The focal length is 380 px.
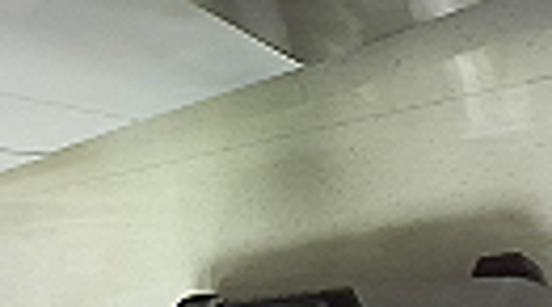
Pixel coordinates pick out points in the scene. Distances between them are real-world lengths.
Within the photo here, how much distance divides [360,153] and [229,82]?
0.281 metres

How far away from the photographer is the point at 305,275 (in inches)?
29.49

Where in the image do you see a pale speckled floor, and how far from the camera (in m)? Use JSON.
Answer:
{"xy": [364, 187], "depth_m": 0.703}

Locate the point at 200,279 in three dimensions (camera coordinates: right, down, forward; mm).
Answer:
(-180, 301, 901)

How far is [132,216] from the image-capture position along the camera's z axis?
1.074 meters

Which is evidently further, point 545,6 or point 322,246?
point 322,246

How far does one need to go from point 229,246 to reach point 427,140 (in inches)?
18.85

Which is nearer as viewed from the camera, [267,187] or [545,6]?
[545,6]

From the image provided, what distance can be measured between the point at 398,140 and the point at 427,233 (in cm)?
16.6

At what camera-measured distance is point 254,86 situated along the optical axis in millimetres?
866

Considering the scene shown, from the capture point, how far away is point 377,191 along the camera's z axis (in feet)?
2.262

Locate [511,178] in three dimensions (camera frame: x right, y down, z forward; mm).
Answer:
(358, 38, 579)

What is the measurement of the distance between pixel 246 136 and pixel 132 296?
1.875 ft

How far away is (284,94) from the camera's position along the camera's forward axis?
816mm

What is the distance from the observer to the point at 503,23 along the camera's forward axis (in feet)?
1.982

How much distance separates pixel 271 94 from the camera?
83.5 centimetres

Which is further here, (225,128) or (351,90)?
(225,128)

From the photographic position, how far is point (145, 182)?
105.3 cm
